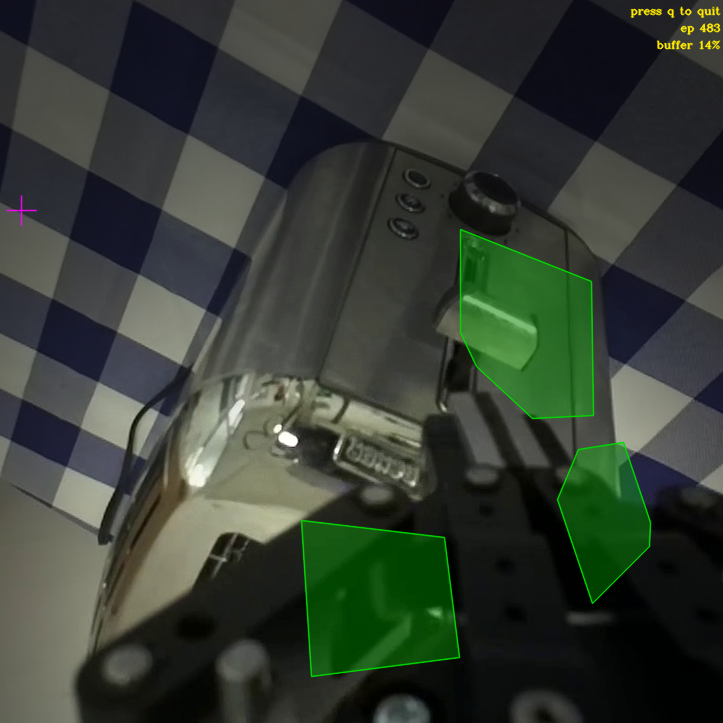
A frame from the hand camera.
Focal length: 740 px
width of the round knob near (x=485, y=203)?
1.0 inches.
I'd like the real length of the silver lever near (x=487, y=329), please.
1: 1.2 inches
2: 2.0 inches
1
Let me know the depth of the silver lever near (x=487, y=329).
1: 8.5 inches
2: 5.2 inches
1
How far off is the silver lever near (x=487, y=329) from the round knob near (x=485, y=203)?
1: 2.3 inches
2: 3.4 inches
2
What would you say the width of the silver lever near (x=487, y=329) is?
0.6 inches.
